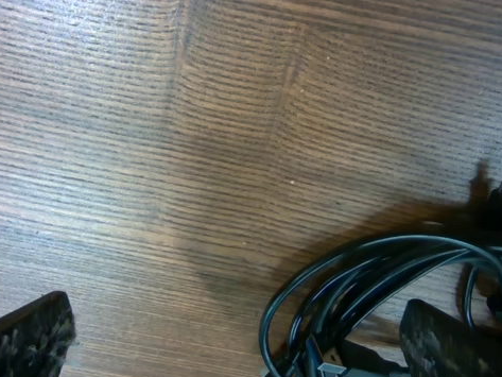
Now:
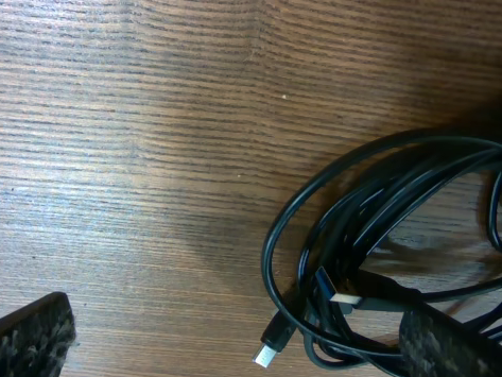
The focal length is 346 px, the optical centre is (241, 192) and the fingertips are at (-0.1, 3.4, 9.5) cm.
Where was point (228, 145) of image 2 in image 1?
[239, 216]
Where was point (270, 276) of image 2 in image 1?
[265, 339]
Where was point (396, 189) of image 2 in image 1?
[384, 271]
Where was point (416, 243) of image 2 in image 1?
[398, 318]
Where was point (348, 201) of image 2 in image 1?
[342, 278]
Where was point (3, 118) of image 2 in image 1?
[43, 172]
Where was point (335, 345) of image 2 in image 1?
out of view
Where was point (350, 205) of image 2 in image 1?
[343, 281]
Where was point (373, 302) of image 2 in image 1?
[356, 373]
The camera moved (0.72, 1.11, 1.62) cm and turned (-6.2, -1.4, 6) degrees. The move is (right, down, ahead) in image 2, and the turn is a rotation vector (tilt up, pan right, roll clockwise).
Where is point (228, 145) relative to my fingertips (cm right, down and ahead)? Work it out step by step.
Match in image 1: (239, 216)
Lens distortion: small
With the camera's turn undone = (239, 216) rotated by (6.2, 1.4, -6) degrees = (248, 178)
Parallax in y = 178 - 145 = 33 px
Pixels from centre = 178 - 192 = -14 px
Depth = (focal length × move down - pixels from centre × move ahead) / parallax = (346 × 1.11 - (-14) × 1.62) / 33 = (384.06 - (-22.68)) / 33 = 406.74 / 33 = 12.3 cm
Right of the camera = (x - centre x) × depth / focal length = (228 - 241) × 12.3 / 346 = -0.5 cm
Down from the camera = (y - centre y) × depth / focal length = (145 - 192) × 12.3 / 346 = -1.7 cm
From the fingertips = (right, down, depth) - fingertips = (-0.5, -1.7, 12.3) - (-0.1, 3.4, 9.5) = (-0.4, -5.1, 2.8) cm
If I closed now, would that point be between the fingertips? no
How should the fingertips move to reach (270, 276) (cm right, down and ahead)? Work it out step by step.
Match in image 1: (265, 339)
Lens distortion: small
With the camera's turn undone = (265, 339) rotated by (6.2, 1.4, -6) degrees = (285, 293)
Parallax in y = 293 - 276 = 17 px
Pixels from centre = 293 - 192 = 101 px
Depth = (focal length × move down - pixels from centre × move ahead) / parallax = (346 × 1.11 - 101 × 1.62) / 17 = (384.06 - 163.62) / 17 = 220.44 / 17 = 13.0 cm
Right of the camera = (x - centre x) × depth / focal length = (270 - 241) × 13.0 / 346 = 1.1 cm
Down from the camera = (y - centre y) × depth / focal length = (276 - 192) × 13.0 / 346 = 3.2 cm
From the fingertips = (right, down, depth) - fingertips = (1.1, 3.2, 13.0) - (-0.1, 3.4, 9.5) = (1.2, -0.2, 3.5) cm
If I closed now, would that point be between the fingertips? no
